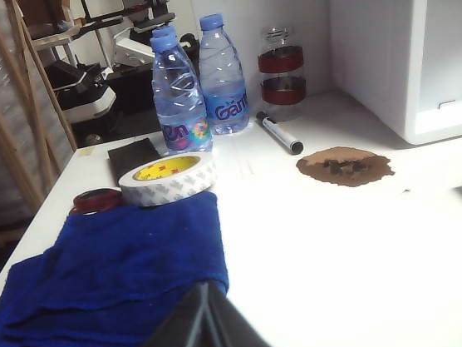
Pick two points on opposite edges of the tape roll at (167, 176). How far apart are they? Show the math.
Physical span ≈ 11.3 cm
Edge pixels: (123, 194), (214, 164)
Span in the image = sqrt((214 - 123)^2 + (194 - 164)^2) = 96 px
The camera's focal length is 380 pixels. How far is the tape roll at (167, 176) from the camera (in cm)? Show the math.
Distance = focal length * physical span / span in the image = 380 * 11.3 / 96 = 44.7 cm
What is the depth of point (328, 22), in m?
0.574
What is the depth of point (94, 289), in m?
0.328
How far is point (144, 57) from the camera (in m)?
3.591
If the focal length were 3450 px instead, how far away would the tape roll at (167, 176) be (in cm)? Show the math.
Distance = focal length * physical span / span in the image = 3450 * 11.3 / 96 = 406.1 cm
